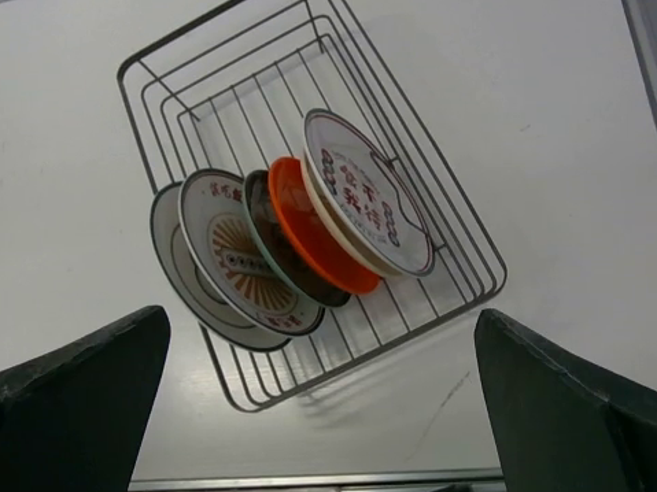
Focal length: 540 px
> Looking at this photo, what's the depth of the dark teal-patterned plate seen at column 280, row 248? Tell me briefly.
45.1 cm or so.
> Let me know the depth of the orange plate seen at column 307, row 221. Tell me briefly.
45.5 cm.
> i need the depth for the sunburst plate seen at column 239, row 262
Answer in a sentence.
The camera is 46.8 cm from the sunburst plate seen at column 239, row 262.
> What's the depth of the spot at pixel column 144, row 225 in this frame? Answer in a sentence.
The camera is 64.0 cm from the spot at pixel column 144, row 225.
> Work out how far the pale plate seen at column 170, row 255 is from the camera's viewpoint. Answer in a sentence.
The depth is 42.2 cm.
